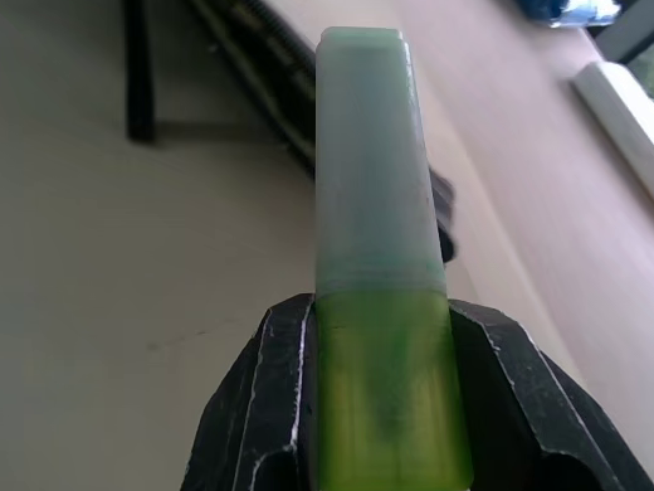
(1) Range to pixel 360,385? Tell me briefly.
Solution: 81 mm.
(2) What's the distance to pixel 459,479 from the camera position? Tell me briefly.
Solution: The depth is 75 mm.
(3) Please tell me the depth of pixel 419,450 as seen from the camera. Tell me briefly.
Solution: Somewhere near 76 mm.
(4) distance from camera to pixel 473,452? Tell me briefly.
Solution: Roughly 76 mm from the viewpoint.
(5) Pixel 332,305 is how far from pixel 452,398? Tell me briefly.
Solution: 26 mm
